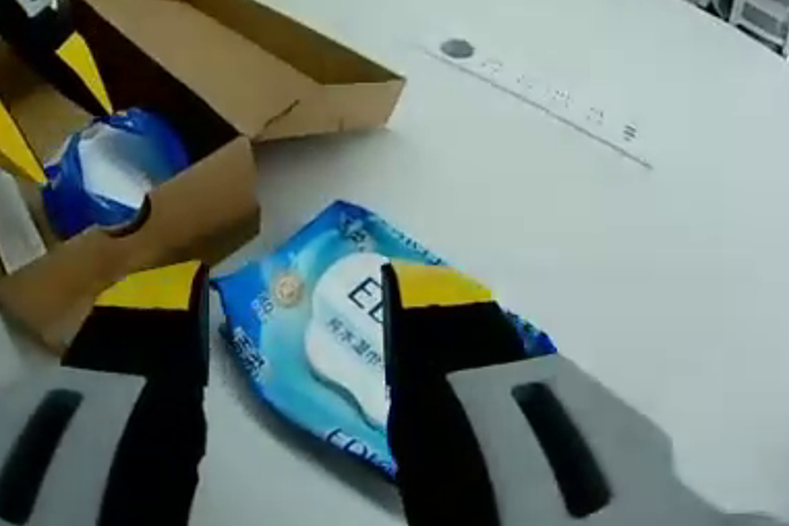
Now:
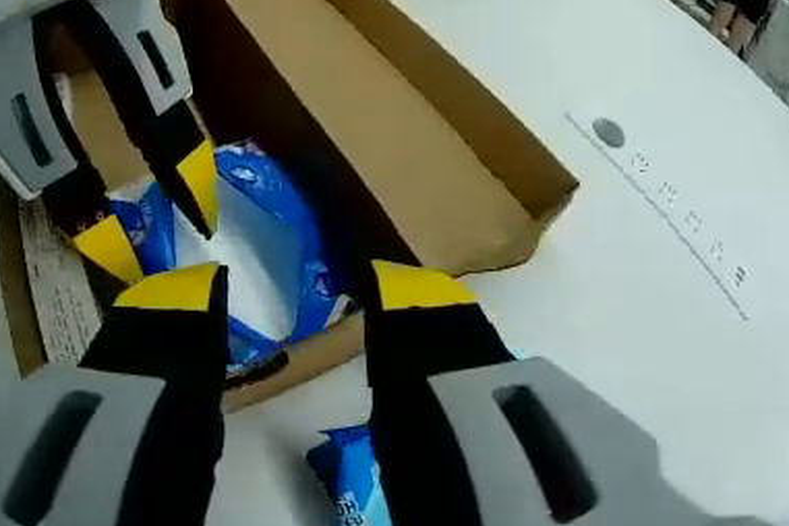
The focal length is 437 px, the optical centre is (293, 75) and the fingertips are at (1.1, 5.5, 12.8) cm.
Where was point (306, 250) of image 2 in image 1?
[177, 159]
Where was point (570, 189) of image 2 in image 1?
[394, 82]
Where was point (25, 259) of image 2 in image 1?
out of view
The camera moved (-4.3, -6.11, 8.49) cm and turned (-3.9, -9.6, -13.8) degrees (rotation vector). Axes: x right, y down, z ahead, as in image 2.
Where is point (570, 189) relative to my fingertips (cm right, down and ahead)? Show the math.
Match in image 1: (394, 82)
Lens distortion: too large to triangulate
Depth ≈ 23.3 cm
Right of the camera ≈ 17.8 cm
Down from the camera ≈ 7.3 cm
From the fingertips = (right, down, depth) - fingertips = (17.8, 7.3, 23.3) - (1.1, 5.5, 12.8) = (16.7, 1.8, 10.5) cm
Between the fingers? no
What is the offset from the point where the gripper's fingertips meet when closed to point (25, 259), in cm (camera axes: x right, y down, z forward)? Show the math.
Match in image 1: out of view, so can't triangulate
Depth ≈ 15.4 cm
Right of the camera ≈ -11.8 cm
Down from the camera ≈ 8.2 cm
From the fingertips = (right, down, depth) - fingertips = (-11.8, 8.2, 15.4) - (1.1, 5.5, 12.8) = (-12.9, 2.7, 2.6) cm
Between the fingers? no
